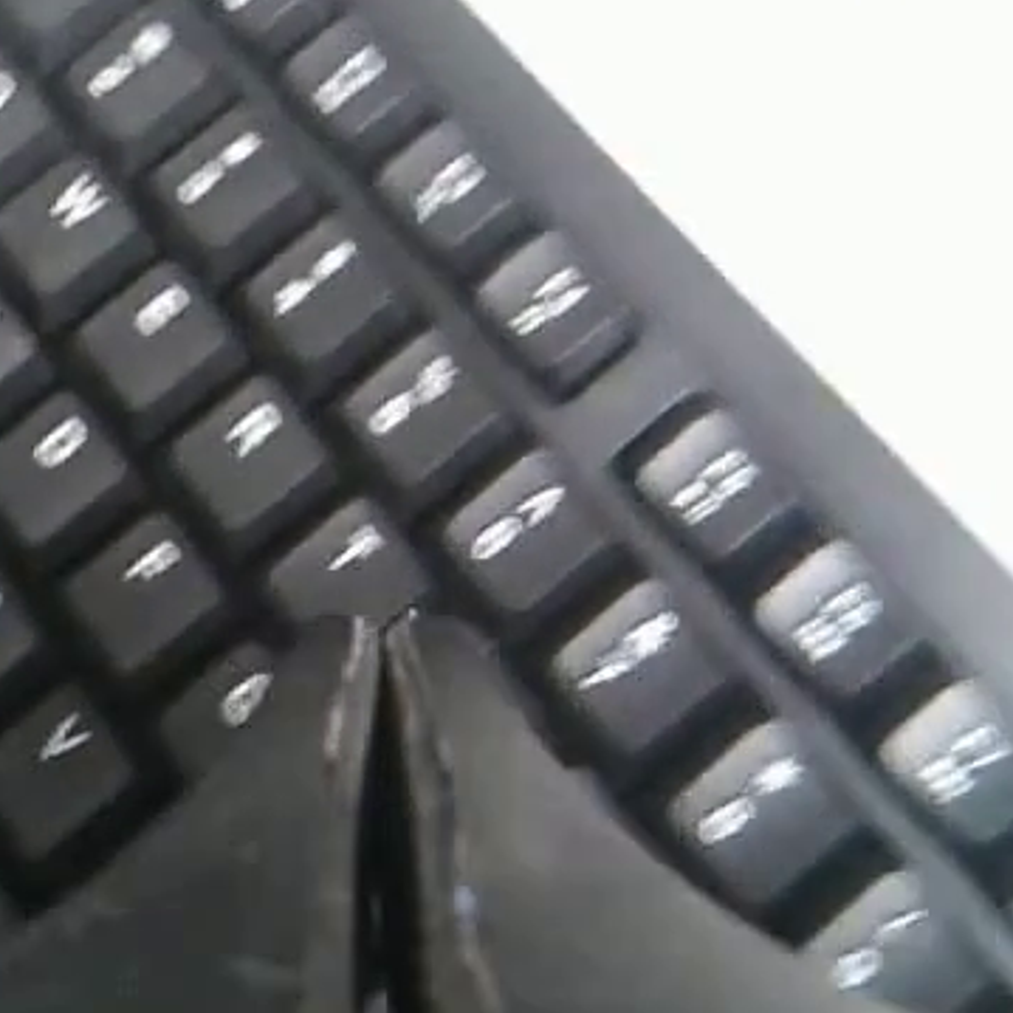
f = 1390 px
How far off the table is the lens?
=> 178 millimetres
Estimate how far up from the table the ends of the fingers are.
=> 53 millimetres
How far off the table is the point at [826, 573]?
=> 24 millimetres
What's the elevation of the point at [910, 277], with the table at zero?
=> 0 millimetres
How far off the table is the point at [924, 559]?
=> 23 millimetres
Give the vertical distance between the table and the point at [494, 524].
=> 23 millimetres
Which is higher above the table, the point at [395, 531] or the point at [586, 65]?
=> the point at [395, 531]
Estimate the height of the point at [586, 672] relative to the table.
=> 23 millimetres
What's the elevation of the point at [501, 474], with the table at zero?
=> 22 millimetres
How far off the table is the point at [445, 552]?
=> 21 millimetres
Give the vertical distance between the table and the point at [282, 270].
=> 22 millimetres
